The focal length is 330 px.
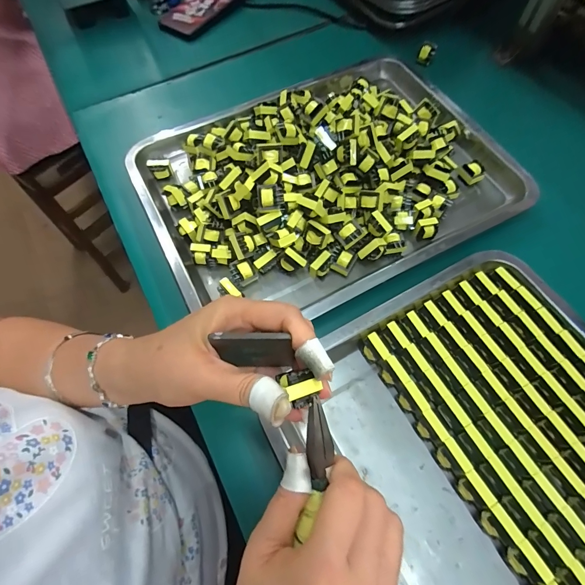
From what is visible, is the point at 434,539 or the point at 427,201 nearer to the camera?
the point at 434,539

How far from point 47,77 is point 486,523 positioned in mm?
1033

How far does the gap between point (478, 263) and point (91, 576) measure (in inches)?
15.04

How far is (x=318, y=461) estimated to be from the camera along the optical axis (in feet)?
0.606

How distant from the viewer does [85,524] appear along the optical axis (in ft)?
0.677

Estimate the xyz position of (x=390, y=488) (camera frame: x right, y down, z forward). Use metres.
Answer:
(0.076, 0.151, 0.258)

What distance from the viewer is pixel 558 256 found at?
54.0 cm

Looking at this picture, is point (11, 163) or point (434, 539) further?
point (11, 163)

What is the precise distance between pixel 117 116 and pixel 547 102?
0.621m

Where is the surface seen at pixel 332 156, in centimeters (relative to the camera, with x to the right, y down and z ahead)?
(4.0, -13.7, 33.7)

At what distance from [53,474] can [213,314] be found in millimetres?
139

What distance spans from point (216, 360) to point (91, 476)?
0.128 m

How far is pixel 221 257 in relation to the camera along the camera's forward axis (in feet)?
1.071

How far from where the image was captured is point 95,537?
21.0cm

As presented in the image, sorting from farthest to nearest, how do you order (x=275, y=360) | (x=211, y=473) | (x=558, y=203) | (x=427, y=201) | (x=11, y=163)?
(x=11, y=163) → (x=558, y=203) → (x=211, y=473) → (x=427, y=201) → (x=275, y=360)

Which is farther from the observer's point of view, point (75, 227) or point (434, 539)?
point (75, 227)

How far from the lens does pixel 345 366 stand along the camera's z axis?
0.982 ft

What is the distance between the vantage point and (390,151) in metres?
0.353

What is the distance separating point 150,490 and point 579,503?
33.7 centimetres

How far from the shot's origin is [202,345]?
0.645 ft

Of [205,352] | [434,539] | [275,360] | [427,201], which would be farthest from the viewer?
[427,201]

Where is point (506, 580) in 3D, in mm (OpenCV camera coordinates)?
(150, 202, 235)

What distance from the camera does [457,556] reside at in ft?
0.789
